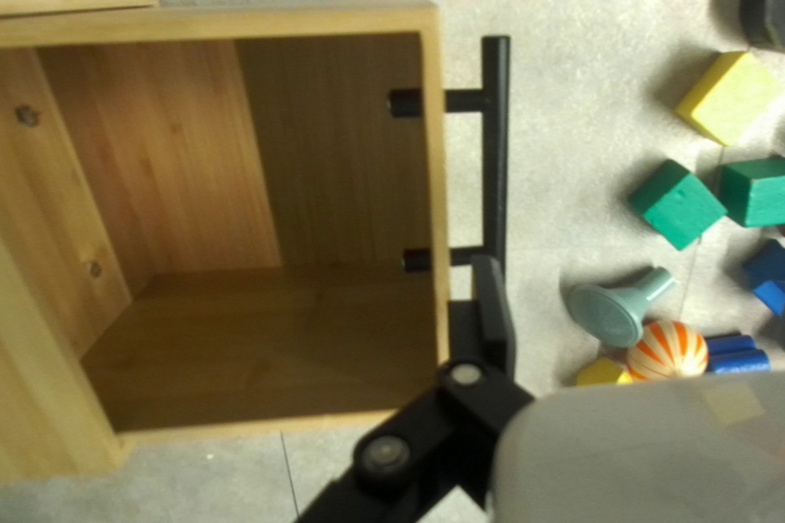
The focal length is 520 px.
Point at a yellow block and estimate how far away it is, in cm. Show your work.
Location: (736, 89)
Edges: (704, 74), (753, 120)
Size in the image = sqrt((753 - 704)^2 + (120 - 74)^2) = 67 px
Real size: about 3.6 cm
Depth = focal length * real size / size in the image = 520 * 3.6 / 67 = 27.9 cm
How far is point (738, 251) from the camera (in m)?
0.364
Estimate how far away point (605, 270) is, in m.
0.364
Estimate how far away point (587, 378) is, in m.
0.398
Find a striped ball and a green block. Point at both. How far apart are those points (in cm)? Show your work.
Striped ball: pixel (668, 355), depth: about 35.5 cm
Green block: pixel (674, 202), depth: about 31.2 cm
Gap in the image plane: about 10.0 cm
Depth gap = 35.5 - 31.2 = 4.3 cm
Straight-line distance = sqrt(gap in the image plane^2 + depth gap^2) = sqrt(10.0^2 + 4.3^2) = 10.9 cm
